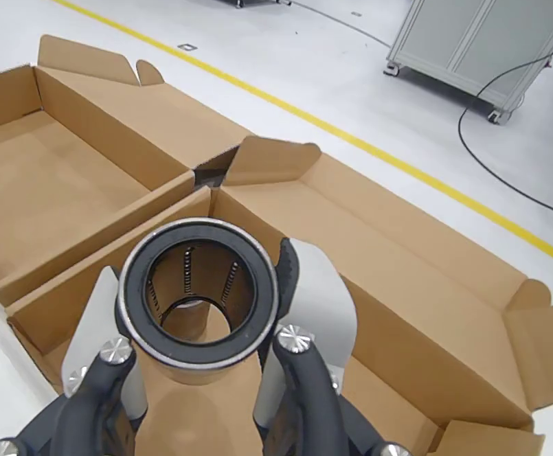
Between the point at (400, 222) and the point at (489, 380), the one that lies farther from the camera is the point at (400, 222).
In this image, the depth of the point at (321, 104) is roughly 2.2 meters.
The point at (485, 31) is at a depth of 2.4 meters.
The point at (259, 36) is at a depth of 2.9 meters.
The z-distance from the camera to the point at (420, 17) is 2.6 meters.
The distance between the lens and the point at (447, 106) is 2.6 meters.
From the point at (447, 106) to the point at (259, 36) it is 1.6 meters.
